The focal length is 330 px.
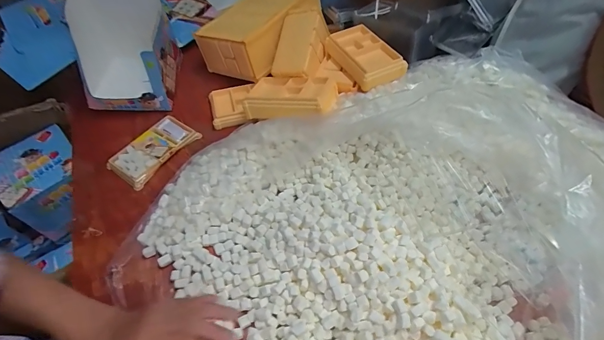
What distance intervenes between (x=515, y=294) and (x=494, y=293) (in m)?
0.024

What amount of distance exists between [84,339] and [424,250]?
38.0cm

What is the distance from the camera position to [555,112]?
0.486 meters

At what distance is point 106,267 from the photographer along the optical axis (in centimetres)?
42.9

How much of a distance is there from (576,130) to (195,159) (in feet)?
1.859

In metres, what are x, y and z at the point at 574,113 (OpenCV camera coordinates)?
(0.428, -0.089, 0.512)

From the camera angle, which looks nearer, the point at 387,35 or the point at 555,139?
the point at 555,139

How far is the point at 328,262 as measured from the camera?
15.46 inches

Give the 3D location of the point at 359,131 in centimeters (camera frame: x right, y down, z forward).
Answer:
(8.4, -5.6, 47.6)

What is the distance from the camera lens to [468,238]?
443mm

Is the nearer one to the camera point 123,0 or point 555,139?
point 555,139

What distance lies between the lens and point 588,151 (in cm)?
37.7

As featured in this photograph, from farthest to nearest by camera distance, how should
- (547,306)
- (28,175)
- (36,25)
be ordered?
(36,25) > (28,175) > (547,306)

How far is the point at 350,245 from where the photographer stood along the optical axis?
15.34 inches

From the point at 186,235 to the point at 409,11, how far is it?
0.558m

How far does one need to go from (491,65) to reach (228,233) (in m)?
0.490

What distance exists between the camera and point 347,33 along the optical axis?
0.595m

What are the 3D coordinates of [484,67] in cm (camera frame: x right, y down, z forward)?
(29.5, -16.6, 52.8)

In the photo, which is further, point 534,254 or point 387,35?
point 387,35

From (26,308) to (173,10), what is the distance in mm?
656

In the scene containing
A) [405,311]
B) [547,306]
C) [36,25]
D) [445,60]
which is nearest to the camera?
[405,311]

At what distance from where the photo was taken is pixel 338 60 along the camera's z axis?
1.956 feet

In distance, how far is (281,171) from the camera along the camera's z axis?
1.653ft
